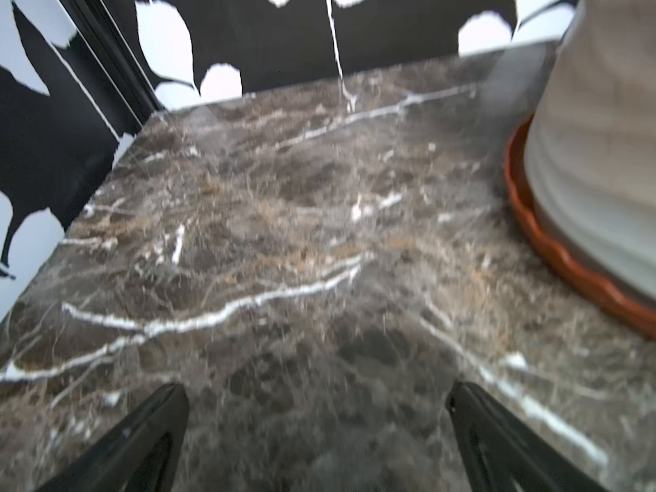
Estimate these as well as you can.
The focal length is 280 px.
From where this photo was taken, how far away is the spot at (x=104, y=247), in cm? 23.6 centimeters
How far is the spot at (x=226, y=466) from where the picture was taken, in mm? 132 millimeters
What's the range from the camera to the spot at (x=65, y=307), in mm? 203 millimeters
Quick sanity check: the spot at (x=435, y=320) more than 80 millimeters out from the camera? yes
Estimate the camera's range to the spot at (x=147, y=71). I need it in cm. 38.1 centimeters
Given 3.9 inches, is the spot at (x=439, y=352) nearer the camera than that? no
